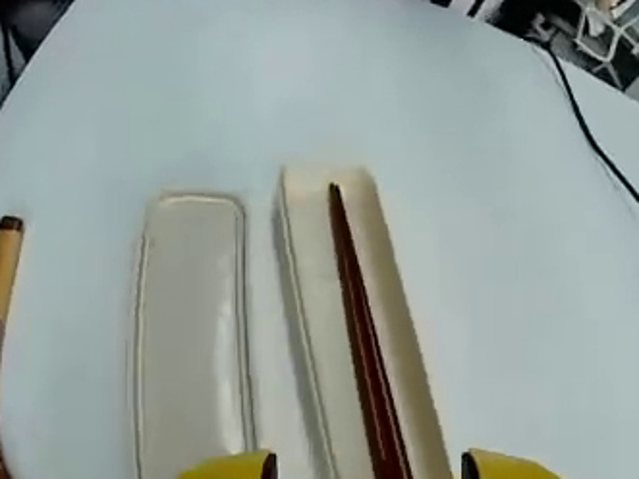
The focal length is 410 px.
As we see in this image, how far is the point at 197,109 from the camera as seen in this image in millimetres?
248

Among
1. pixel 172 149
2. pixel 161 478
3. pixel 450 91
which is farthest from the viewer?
pixel 450 91

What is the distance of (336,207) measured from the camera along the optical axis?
0.225 m

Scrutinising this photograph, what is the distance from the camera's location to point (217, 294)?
0.618 ft

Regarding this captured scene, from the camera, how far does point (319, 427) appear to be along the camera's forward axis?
0.166 m

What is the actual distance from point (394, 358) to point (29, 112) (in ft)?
0.895

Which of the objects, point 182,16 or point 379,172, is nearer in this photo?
point 379,172

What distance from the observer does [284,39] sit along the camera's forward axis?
0.316 meters

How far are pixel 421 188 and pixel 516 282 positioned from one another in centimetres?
8.9

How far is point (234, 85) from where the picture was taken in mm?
269

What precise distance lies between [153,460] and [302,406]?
71 mm

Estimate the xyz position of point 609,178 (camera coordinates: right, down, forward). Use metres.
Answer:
(0.318, -0.075, 0.369)

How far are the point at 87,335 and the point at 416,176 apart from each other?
0.714ft

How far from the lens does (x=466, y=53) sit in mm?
402

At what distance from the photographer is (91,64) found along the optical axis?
249 millimetres

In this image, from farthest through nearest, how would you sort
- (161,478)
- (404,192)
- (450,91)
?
(450,91) → (404,192) → (161,478)

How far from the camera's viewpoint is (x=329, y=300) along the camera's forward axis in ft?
0.652

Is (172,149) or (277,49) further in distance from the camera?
(277,49)

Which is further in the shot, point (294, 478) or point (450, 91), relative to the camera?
point (450, 91)

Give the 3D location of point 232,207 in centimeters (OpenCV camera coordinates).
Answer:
(-4.7, -1.7, 21.6)

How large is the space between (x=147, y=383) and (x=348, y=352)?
0.094m

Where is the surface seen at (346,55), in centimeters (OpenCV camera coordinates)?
(2.0, -15.9, 32.7)

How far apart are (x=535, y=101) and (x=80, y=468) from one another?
0.502m
